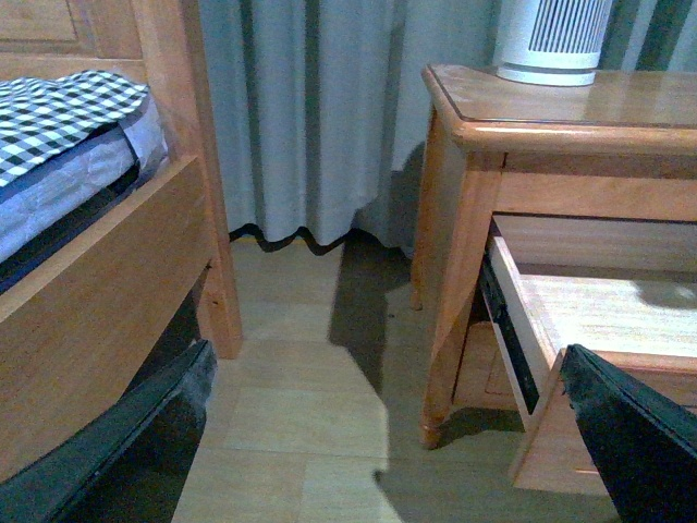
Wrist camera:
- how far left or right do the fingers have to go to be in line with the nightstand at x=468, y=218
(Unit: centimetres)
Don't guess: give missing if it isn't shown.
- right: 11.5 cm
- fingers to the drawer how far
(Unit: centimetres)
Don't guess: give missing if it isn't shown.
- around 36.6 cm
